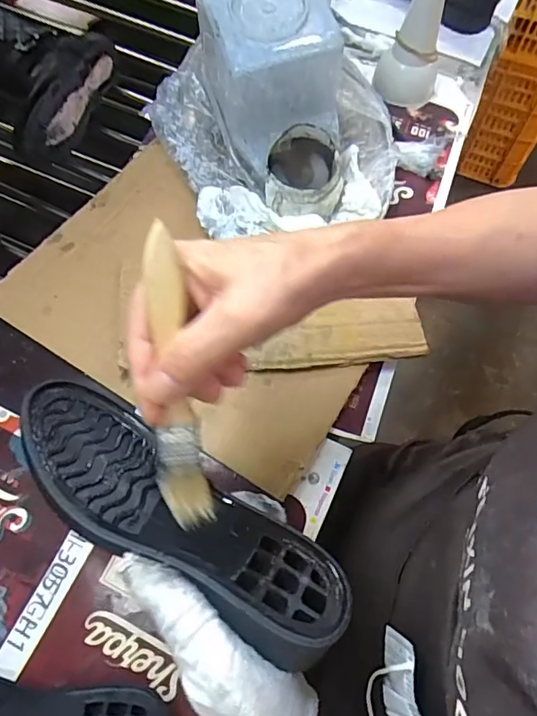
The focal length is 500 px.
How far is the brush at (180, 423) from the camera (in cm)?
23.7
